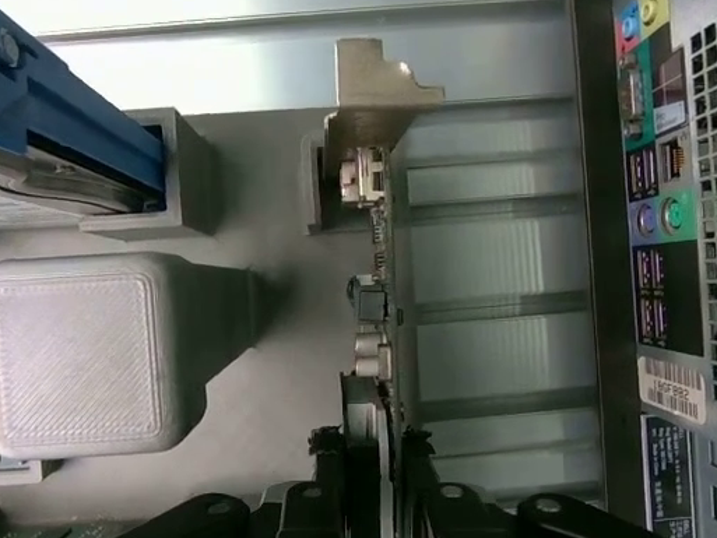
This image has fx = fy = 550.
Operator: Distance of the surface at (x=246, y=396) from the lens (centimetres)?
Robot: 21.3 cm or so.
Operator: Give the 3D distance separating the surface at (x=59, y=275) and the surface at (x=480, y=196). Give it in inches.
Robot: I get 6.8 in.
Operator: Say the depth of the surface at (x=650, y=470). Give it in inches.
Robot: Approximately 8.1 in.
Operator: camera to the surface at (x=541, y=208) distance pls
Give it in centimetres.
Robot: Somewhere near 22.0 cm.
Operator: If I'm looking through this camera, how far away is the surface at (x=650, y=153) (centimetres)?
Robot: 19.0 cm or so.
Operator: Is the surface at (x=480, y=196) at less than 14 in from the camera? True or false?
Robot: True.
